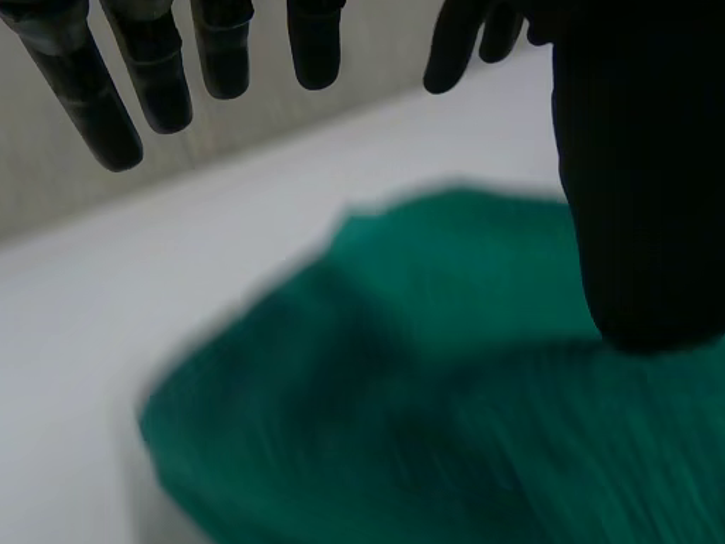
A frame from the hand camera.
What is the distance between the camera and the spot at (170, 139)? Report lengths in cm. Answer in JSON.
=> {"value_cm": 62.6}
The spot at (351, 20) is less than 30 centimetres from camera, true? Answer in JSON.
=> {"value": false}
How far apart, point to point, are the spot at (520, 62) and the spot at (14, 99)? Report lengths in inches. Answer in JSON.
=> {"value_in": 24.9}
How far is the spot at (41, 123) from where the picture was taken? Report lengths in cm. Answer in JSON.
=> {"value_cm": 55.9}
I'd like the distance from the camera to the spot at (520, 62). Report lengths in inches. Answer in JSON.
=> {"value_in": 31.2}
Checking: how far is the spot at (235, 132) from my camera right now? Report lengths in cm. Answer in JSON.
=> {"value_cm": 66.1}
